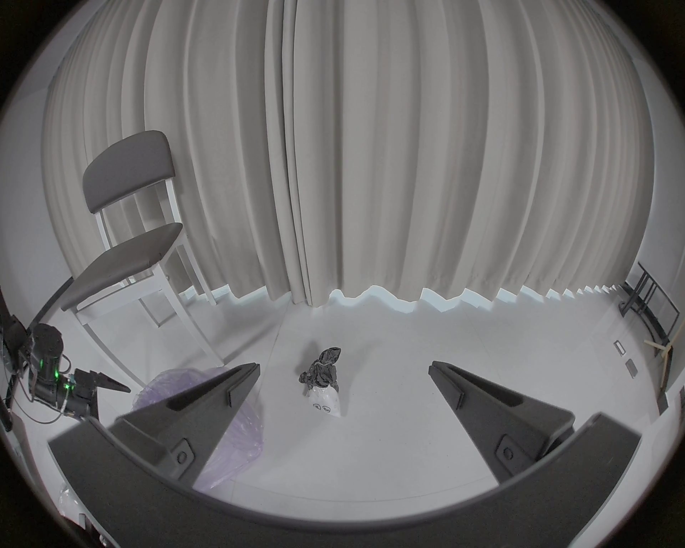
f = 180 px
* **distance from pixel <349, 293> to pixel <284, 151> (inches):** 22.8
* **distance from camera to pixel <349, 293> (inches):** 30.8
* **pixel <361, 379> camera distance (inches):** 20.3
* **pixel <297, 321> vs pixel <327, 118> closest:** pixel <327, 118>
* **estimated depth of pixel <452, 357> (inches):** 21.6
* **pixel <297, 321>–pixel <327, 118> distance (inches):** 28.9
* **pixel <452, 357> to pixel <361, 379> dist (inches):** 12.9
* **depth at pixel <284, 151> (inches):** 18.4
